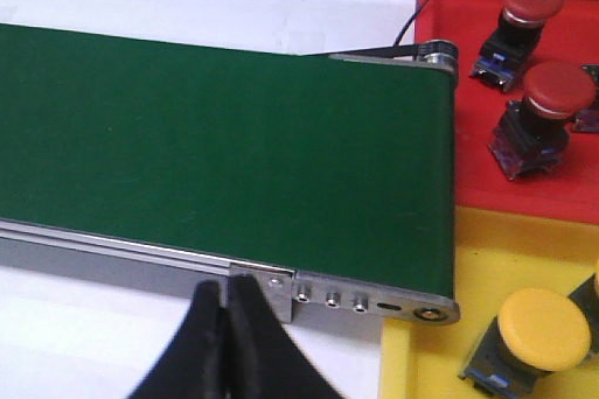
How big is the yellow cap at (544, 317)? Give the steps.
Physical span ≈ 3.6 cm
Edges: (544, 289), (544, 369)
Apparent span = 369 - 289 = 80 px
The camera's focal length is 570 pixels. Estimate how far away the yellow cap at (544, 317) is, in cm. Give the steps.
Distance = focal length × physical span / apparent span = 570 × 3.6 / 80 = 25.6 cm
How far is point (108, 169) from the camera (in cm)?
33.3
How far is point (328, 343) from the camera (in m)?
0.337
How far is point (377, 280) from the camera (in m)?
0.283
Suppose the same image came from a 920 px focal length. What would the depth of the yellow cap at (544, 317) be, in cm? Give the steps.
Distance = focal length × physical span / apparent span = 920 × 3.6 / 80 = 41.4 cm
